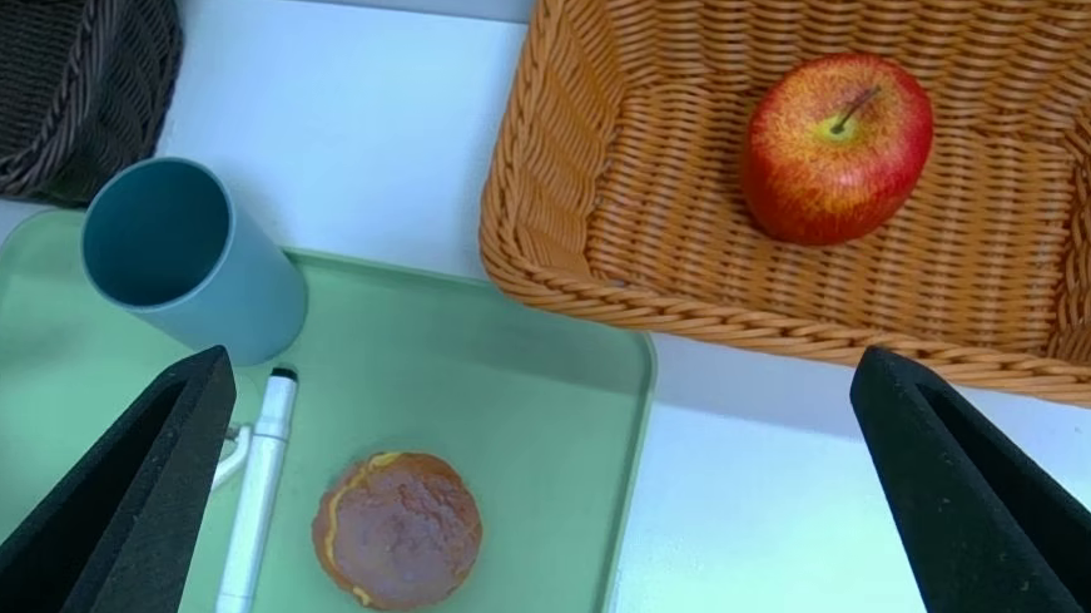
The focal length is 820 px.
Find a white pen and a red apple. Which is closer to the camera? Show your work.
White pen: pixel (259, 480), depth ≈ 41.4 cm
Red apple: pixel (839, 129), depth ≈ 34.2 cm
Comparison: 34.2 < 41.4
Closer to the camera: red apple
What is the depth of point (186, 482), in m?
0.101
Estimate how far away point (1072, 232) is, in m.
0.381
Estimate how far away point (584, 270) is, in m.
0.411
